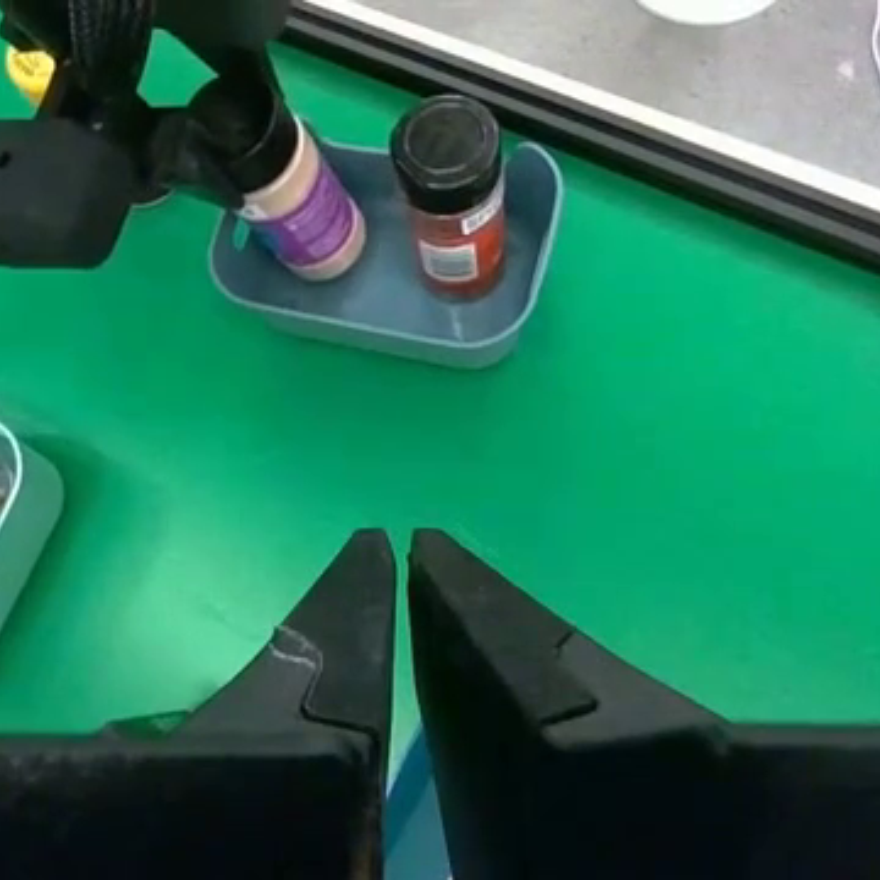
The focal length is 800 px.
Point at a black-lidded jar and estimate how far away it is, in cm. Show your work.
Pixel: (448, 160)
Edge pixels: (406, 199), (501, 194)
Span in the image = √((501 - 406)² + (199 - 194)²) = 95 px
Physical span ≈ 4.0 cm
Depth = focal length × physical span / span in the image = 800 × 4.0 / 95 = 33.7 cm
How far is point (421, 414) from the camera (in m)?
0.402
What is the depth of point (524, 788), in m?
0.066
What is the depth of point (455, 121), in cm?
31.8
